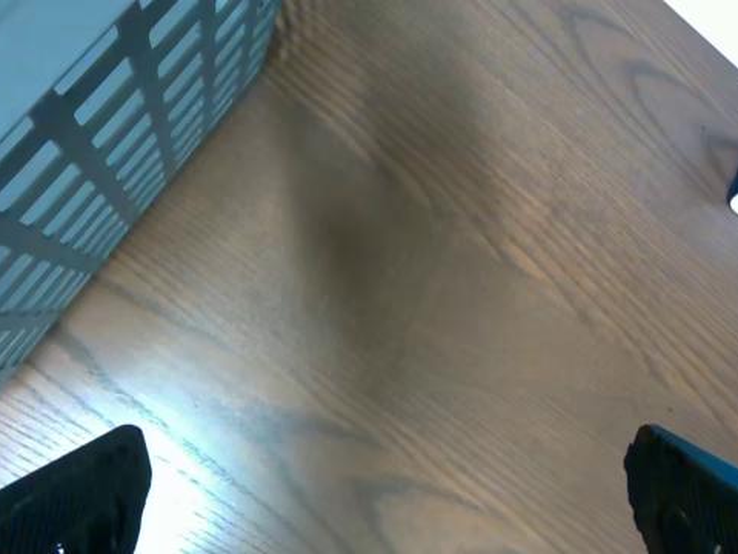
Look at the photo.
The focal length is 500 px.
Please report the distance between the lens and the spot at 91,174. 21.4 cm
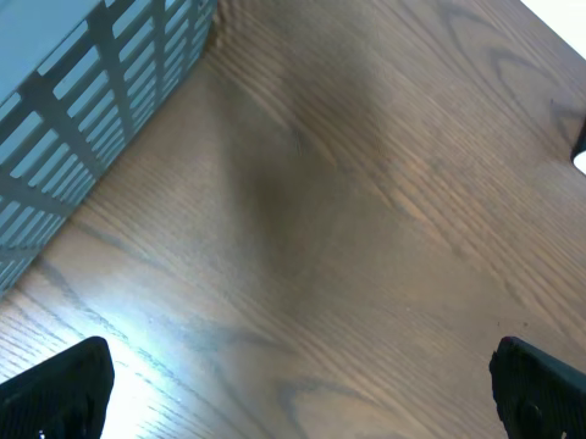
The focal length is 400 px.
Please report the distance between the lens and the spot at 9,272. 28.5 cm
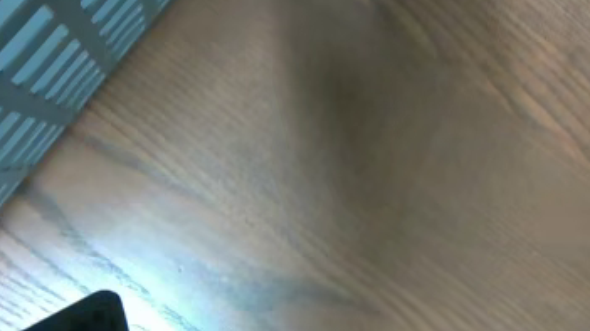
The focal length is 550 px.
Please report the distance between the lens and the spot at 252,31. 39.0 cm
